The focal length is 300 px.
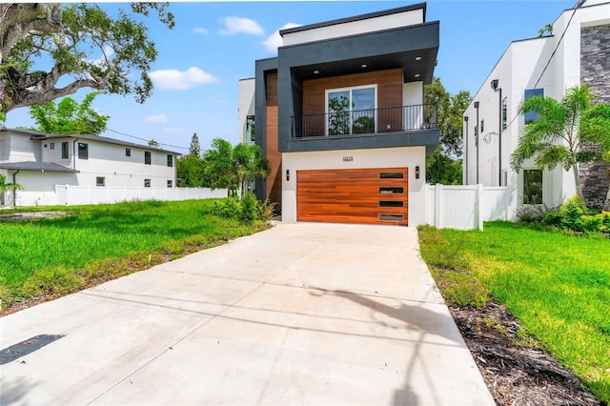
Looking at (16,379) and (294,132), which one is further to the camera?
(294,132)

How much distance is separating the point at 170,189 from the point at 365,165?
21.7 meters

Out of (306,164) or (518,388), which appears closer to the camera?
(518,388)

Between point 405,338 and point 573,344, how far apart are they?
1.53m

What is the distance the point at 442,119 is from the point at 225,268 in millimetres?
25988

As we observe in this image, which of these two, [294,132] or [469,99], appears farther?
[469,99]

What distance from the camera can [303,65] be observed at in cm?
1119

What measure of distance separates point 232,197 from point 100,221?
4.69m

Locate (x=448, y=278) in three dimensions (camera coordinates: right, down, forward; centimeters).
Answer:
(232, 123, 491)

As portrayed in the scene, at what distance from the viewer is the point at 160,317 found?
136 inches

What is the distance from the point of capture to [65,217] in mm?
11305

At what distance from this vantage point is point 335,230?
10.0 m

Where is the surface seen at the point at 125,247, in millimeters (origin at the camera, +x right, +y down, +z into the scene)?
(-3839, 947, 6469)

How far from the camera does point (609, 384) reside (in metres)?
2.28

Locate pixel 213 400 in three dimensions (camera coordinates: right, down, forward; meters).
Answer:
(-0.64, 1.38, 2.12)

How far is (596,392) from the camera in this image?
2201 mm

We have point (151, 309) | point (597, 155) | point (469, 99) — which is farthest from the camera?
point (469, 99)

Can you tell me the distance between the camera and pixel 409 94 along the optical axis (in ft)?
44.0

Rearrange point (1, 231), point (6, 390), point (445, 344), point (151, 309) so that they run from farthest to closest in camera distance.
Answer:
point (1, 231) → point (151, 309) → point (445, 344) → point (6, 390)

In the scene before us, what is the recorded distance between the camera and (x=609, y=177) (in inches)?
400

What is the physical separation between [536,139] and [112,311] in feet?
40.9

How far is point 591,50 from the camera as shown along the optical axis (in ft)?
36.0

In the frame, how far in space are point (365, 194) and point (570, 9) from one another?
381 inches
